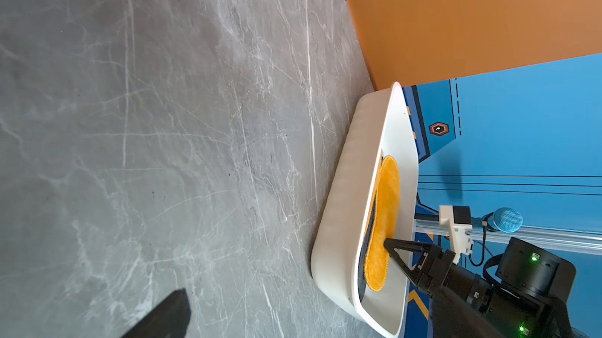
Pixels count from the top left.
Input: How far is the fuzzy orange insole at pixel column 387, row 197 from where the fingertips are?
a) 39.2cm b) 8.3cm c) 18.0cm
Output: a
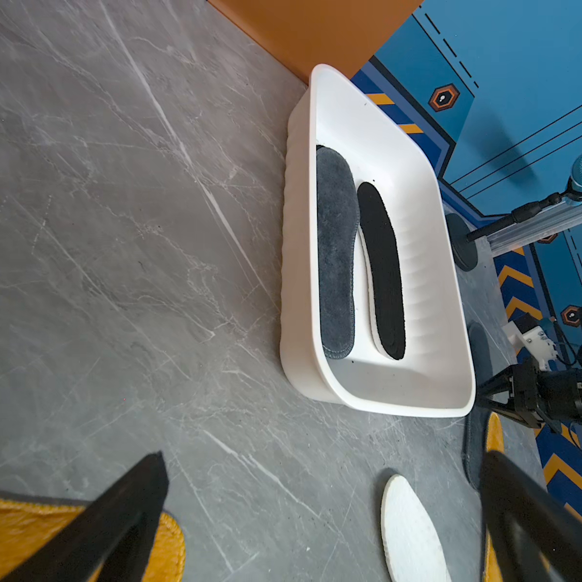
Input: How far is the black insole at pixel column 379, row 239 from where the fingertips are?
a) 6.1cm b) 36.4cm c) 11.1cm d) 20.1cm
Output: b
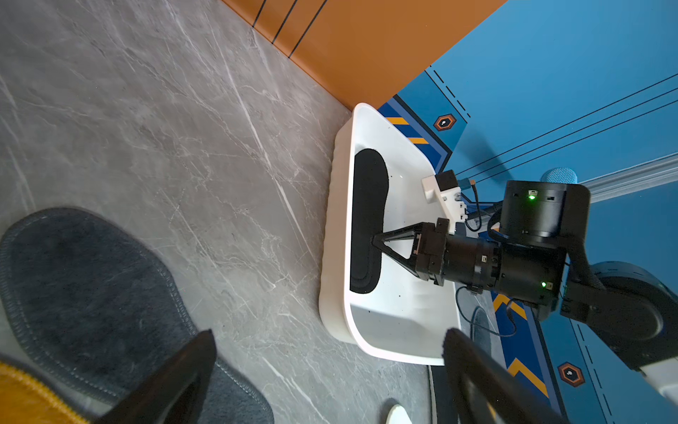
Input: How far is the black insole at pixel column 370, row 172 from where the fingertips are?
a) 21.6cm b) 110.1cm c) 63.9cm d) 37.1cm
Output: d
